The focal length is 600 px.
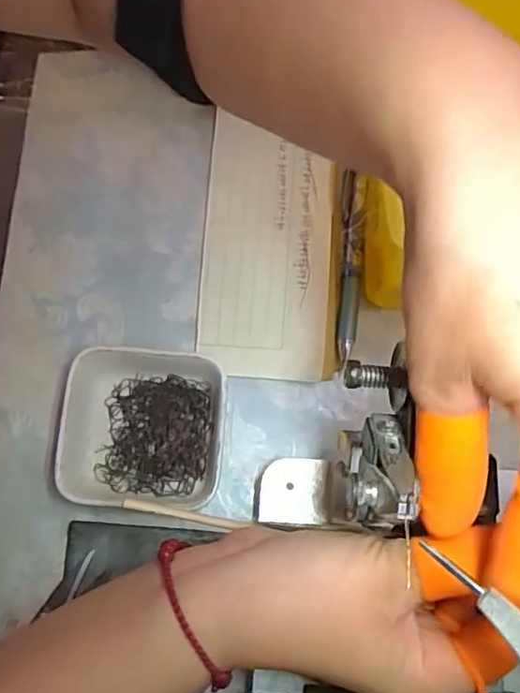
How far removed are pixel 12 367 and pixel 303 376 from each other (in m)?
0.162

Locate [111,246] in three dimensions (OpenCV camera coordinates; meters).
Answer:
(-0.088, -0.058, 0.359)

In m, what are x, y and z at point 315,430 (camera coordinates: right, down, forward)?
(0.030, 0.047, 0.328)

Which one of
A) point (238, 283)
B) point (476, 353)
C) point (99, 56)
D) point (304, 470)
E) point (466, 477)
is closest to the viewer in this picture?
point (476, 353)

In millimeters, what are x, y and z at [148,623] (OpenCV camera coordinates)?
(-37, 91, 187)

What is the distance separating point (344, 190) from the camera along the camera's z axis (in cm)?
37.3

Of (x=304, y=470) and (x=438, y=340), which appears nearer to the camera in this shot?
(x=438, y=340)

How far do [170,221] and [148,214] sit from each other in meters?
0.014

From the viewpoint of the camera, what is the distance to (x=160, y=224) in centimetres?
36.4

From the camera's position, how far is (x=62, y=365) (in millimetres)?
331

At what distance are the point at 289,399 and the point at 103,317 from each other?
0.116m

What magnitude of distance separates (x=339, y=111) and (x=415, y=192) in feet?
0.106

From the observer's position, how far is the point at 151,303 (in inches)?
13.72

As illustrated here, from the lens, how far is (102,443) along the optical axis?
1.016 feet

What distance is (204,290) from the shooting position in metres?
0.349

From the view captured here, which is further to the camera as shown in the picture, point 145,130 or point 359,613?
point 145,130

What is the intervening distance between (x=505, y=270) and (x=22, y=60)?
37.0 cm

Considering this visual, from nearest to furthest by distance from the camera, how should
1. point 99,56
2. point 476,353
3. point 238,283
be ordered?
point 476,353, point 238,283, point 99,56

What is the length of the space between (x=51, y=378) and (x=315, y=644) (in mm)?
214

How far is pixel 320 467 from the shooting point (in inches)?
11.79

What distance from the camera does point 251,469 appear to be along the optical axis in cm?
31.7

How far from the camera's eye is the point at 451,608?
0.207m

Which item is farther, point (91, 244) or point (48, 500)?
point (91, 244)
